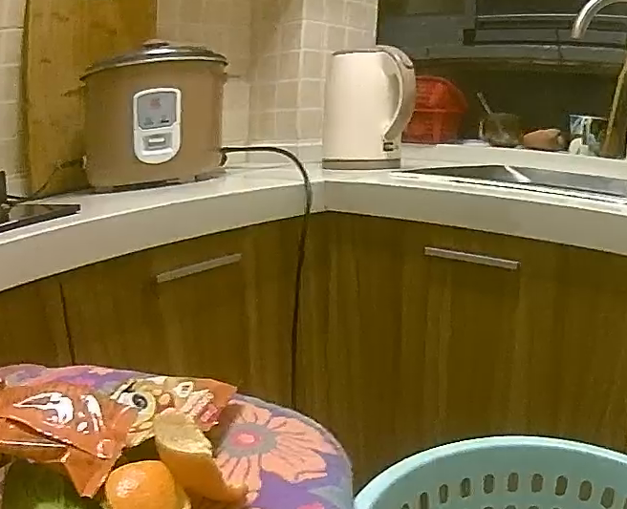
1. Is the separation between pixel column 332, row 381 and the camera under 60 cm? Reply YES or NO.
NO
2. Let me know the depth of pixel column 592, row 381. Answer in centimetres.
68.0 cm
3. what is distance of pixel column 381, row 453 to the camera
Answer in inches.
37.9 in
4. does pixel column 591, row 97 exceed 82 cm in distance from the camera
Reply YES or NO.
YES
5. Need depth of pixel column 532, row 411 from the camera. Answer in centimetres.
74.8 cm
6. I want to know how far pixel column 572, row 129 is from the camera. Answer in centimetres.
122.4 cm
